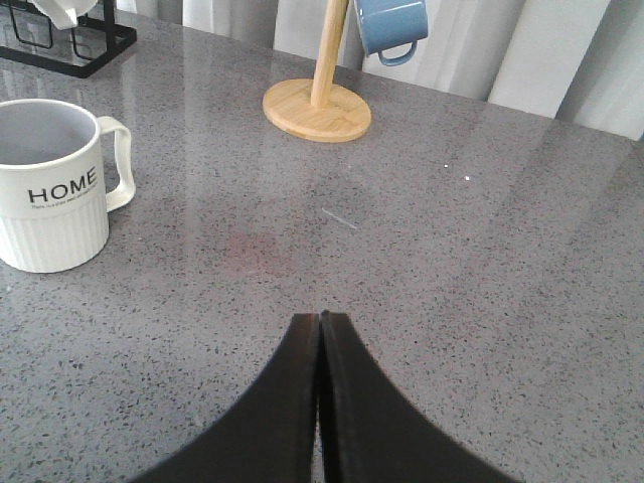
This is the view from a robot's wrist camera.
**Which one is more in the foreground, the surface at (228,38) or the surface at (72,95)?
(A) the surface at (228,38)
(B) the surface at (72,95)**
(B) the surface at (72,95)

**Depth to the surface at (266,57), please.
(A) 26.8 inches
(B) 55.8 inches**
(A) 26.8 inches

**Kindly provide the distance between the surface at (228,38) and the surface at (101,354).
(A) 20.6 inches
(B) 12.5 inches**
(A) 20.6 inches

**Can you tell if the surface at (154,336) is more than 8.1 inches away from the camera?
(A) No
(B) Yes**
(B) Yes

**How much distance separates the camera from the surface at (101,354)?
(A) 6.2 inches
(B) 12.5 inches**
(B) 12.5 inches

